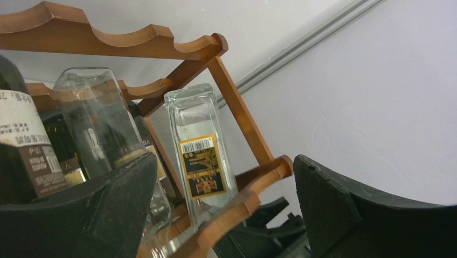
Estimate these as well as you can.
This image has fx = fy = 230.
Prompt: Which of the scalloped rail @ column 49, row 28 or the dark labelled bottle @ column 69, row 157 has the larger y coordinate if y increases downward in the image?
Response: the dark labelled bottle

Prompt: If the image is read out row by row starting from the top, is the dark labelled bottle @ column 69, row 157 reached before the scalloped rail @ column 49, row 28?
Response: no

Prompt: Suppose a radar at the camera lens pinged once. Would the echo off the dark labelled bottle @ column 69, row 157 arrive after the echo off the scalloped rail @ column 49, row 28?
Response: yes

